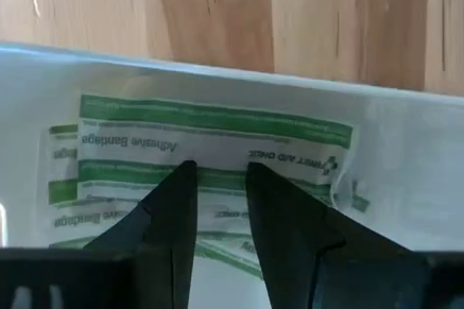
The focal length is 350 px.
Q1. Was the camera aimed too far left to have the greenish strip at (62, 188) centred?
A1. no

Q2. Which side edge of the image is the green-printed strip at (100, 107) close to, right or left?
A2. left

